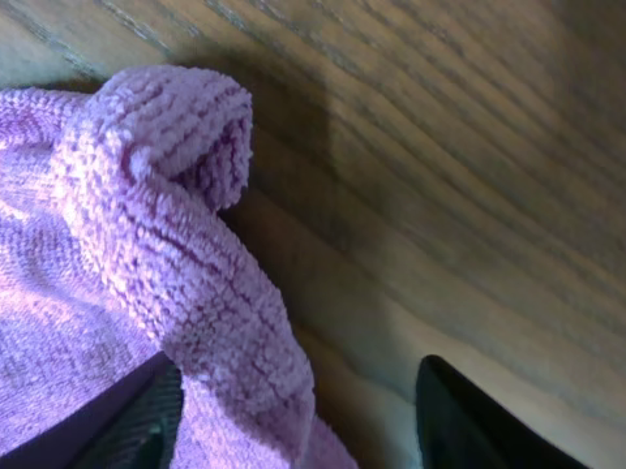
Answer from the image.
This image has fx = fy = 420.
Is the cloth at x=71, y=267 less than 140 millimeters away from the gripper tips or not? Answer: yes
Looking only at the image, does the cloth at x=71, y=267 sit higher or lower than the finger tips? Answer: higher
